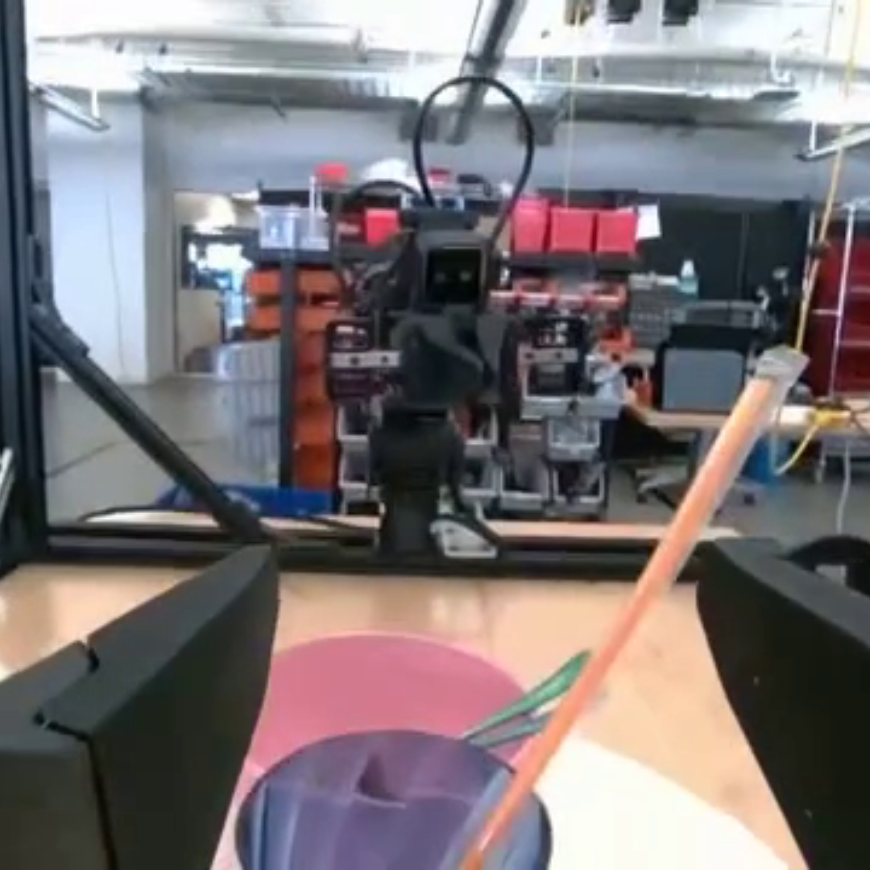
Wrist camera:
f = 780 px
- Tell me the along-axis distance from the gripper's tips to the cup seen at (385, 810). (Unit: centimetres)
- 9.7 cm
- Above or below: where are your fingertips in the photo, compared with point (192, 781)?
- above
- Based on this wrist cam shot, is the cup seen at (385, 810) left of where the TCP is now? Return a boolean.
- true
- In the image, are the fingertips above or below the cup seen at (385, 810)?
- above
